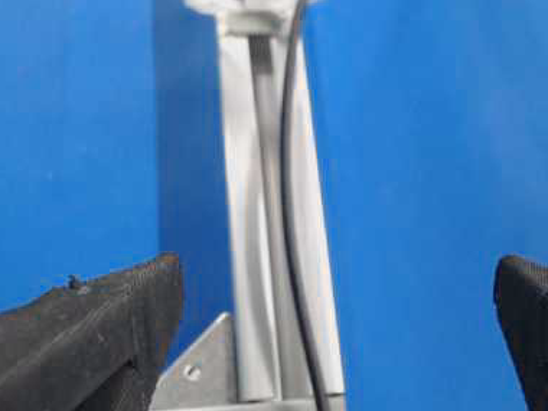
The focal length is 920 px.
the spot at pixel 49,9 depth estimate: 359 millimetres
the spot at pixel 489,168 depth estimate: 332 millimetres
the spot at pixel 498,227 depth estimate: 319 millimetres
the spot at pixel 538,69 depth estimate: 359 millimetres
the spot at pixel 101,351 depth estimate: 117 millimetres
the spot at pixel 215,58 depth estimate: 350 millimetres
